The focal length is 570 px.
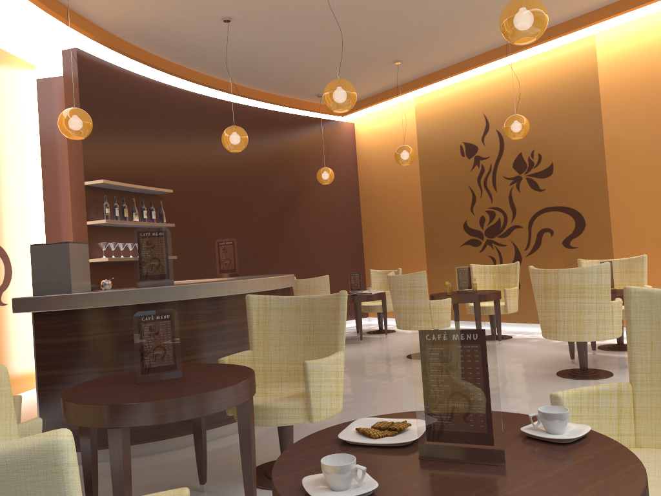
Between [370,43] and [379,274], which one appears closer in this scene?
[370,43]

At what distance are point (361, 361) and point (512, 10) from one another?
4263 millimetres

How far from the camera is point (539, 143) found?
8020 millimetres

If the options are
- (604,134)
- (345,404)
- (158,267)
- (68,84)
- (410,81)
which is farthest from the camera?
(410,81)

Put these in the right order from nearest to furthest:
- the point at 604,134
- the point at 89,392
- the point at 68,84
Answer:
the point at 89,392, the point at 68,84, the point at 604,134

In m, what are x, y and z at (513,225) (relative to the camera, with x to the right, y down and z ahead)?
(2.68, -0.33, 8.38)

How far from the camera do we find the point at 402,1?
6.33 metres

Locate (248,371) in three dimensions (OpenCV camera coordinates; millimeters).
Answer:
(-400, 602, 2804)

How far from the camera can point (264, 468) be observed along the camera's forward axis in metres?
3.34

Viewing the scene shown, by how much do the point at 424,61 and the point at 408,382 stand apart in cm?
499

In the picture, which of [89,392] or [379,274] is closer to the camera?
[89,392]

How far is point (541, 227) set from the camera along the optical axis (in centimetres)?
804

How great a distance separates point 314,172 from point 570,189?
4.33 m

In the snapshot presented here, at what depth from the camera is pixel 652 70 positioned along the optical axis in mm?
6866

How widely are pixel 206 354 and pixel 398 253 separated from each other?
21.5 feet

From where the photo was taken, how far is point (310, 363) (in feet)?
9.73

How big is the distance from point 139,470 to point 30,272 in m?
3.95

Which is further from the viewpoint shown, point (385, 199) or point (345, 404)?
point (385, 199)

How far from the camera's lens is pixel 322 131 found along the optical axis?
34.0 ft

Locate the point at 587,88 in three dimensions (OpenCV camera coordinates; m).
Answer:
(3.35, -2.08, 7.48)

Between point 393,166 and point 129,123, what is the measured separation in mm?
4702

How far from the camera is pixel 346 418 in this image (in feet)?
14.1

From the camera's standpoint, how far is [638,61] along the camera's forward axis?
699 cm
